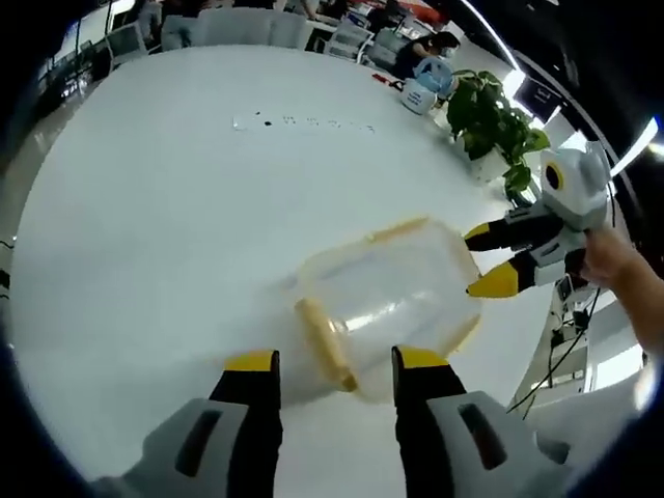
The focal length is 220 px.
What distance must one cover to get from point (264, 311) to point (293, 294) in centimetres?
3.1

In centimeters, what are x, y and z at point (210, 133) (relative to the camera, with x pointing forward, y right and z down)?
(23.6, -17.5, -16.0)

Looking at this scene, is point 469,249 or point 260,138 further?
point 260,138

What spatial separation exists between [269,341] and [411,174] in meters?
0.347

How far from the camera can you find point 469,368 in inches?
9.06

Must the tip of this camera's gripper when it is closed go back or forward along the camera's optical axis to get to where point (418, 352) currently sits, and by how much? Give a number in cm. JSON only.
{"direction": "back", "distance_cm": 2.8}

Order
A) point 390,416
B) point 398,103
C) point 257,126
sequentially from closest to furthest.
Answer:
point 390,416 → point 257,126 → point 398,103

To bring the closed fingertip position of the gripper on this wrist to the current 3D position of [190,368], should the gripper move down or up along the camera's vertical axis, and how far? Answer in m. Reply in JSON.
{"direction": "down", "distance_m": 0.045}

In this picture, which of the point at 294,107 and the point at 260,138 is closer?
the point at 260,138

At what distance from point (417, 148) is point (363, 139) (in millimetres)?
157

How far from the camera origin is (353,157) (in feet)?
1.045

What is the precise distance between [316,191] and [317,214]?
0.112 feet

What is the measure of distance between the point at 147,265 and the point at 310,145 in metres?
0.259

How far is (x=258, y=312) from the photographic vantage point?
17.3 centimetres

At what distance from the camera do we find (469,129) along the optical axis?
1.491 feet

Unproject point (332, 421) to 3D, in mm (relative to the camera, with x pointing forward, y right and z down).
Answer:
(151, -4, 153)

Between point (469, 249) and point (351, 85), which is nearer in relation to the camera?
point (469, 249)

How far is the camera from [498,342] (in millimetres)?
275

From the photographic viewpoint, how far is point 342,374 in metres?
0.111

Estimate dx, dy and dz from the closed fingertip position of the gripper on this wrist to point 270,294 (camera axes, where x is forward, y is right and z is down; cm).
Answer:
(6.0, -5.6, -1.1)

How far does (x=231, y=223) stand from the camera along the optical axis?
198 millimetres

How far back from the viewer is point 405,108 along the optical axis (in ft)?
1.848

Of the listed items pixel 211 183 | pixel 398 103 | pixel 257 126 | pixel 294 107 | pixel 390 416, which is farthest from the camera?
pixel 398 103

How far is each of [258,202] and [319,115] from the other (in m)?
0.235

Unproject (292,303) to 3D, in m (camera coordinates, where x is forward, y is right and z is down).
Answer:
(0.188, -0.040, 0.048)

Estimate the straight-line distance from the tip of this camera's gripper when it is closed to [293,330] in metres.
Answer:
0.067

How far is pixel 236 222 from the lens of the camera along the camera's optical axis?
0.200 m
